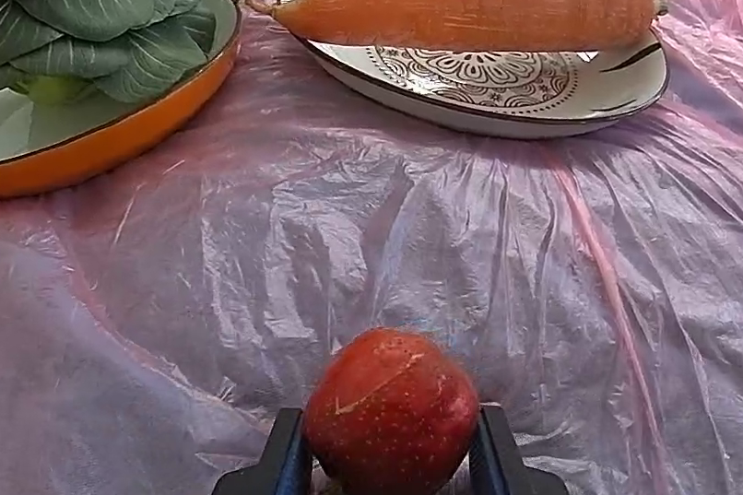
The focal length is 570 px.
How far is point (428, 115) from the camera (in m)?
0.204
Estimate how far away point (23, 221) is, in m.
0.159
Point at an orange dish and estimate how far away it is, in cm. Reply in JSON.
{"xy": [77, 155], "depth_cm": 17.1}
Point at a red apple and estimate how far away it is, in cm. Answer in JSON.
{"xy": [390, 430], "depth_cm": 10.0}
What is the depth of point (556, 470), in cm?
12.8
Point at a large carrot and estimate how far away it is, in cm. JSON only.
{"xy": [465, 3], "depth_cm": 21.0}
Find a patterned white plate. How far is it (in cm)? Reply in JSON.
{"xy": [494, 89], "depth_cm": 23.8}
